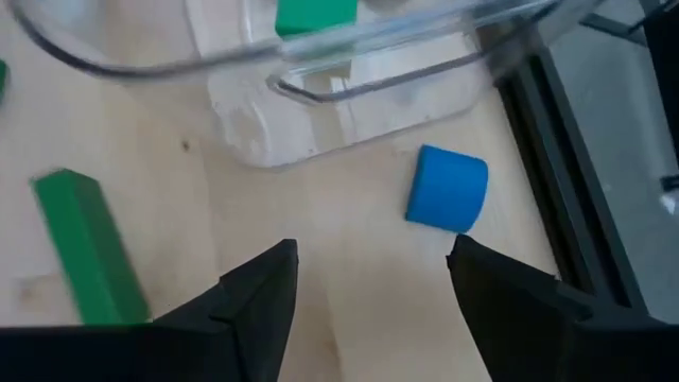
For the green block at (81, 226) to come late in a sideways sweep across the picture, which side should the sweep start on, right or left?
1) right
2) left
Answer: 1)
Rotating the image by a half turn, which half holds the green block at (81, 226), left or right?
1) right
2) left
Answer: 1)
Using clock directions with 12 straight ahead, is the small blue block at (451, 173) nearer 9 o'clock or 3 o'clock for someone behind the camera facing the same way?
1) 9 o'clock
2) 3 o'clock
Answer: 2)
